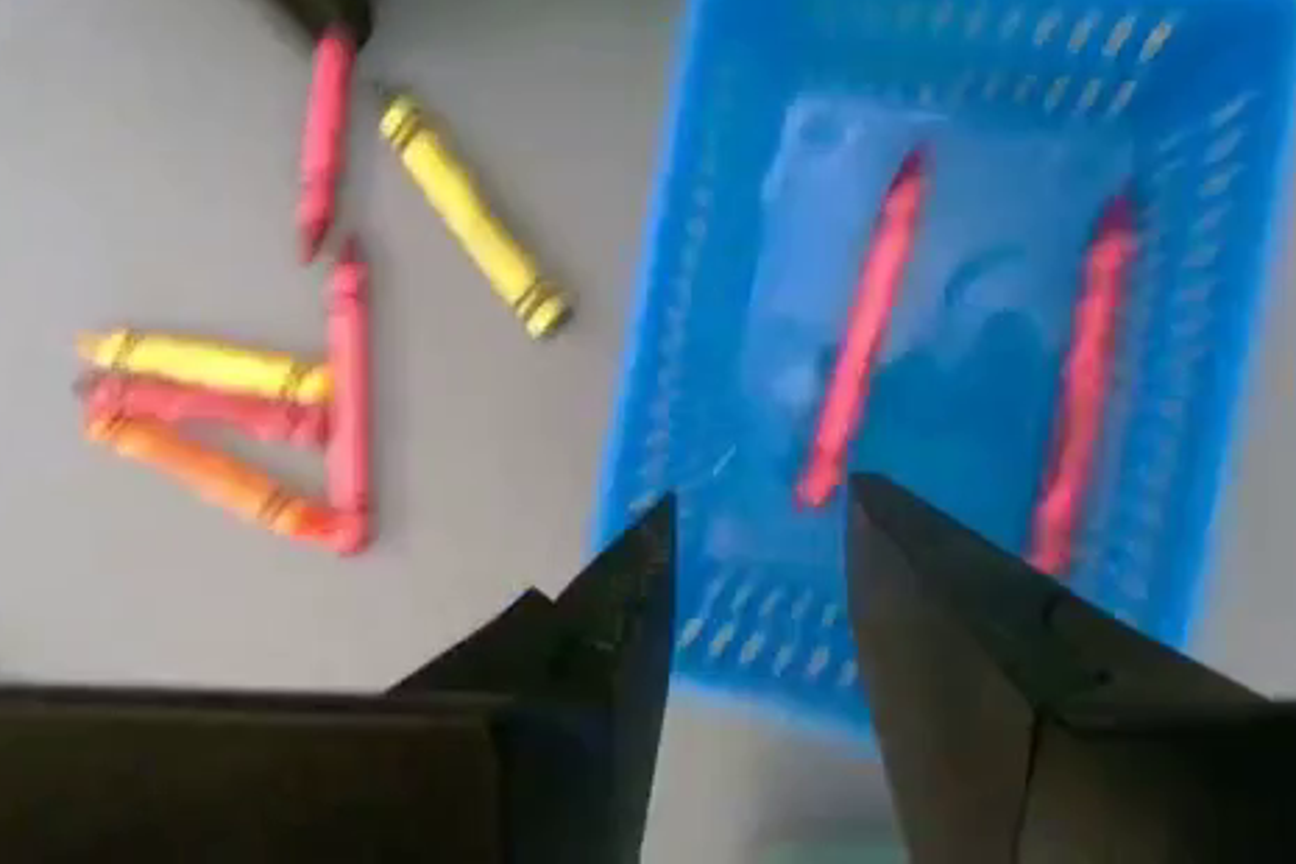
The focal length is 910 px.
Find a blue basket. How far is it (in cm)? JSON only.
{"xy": [1088, 79], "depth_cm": 19.2}
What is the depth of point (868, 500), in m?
0.103
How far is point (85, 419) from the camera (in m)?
0.285
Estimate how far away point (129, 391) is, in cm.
27.4
